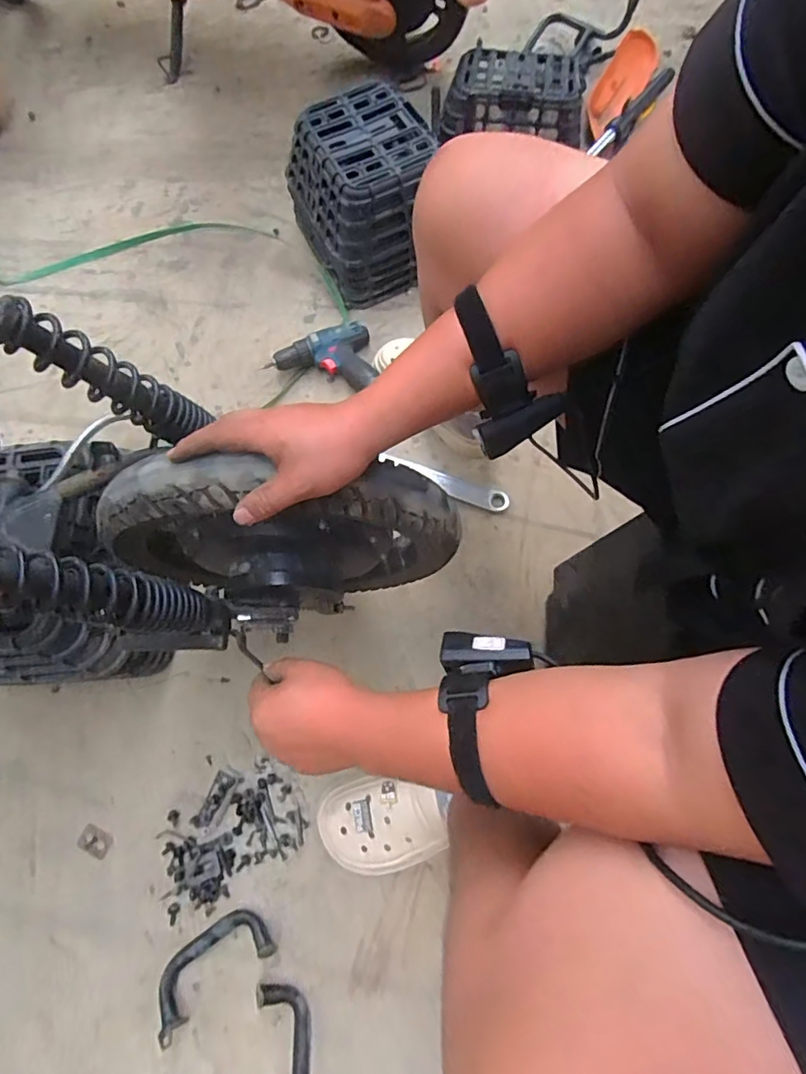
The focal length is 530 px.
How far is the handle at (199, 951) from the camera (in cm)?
64.5
